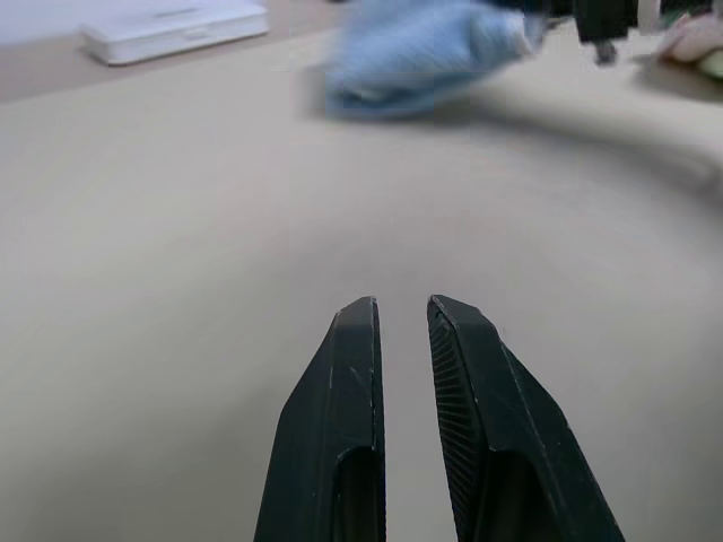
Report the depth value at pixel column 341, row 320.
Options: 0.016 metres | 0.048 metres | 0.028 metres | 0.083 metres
0.083 metres
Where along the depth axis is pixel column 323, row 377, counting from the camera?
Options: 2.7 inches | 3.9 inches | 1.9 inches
2.7 inches
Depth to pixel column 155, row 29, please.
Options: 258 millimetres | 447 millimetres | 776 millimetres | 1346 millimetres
447 millimetres
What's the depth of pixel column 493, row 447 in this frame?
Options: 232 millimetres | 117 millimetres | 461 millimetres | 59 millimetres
59 millimetres
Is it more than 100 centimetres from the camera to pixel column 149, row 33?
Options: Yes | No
No
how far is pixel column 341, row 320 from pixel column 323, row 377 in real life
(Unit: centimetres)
1.6 centimetres
